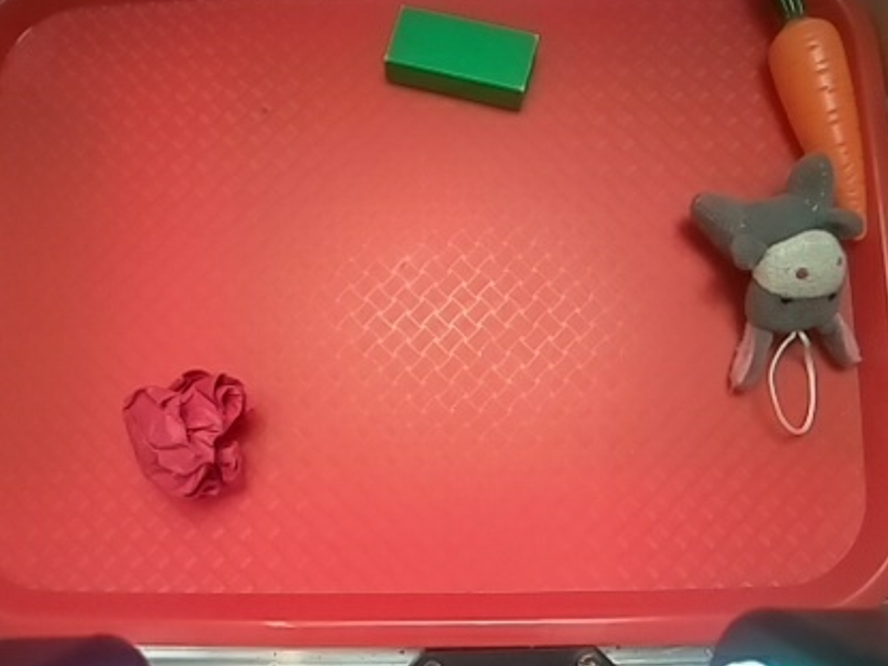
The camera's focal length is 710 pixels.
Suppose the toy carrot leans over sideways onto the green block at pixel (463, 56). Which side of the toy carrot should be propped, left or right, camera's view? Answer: left
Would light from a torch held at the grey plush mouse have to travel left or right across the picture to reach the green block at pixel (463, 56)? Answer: left
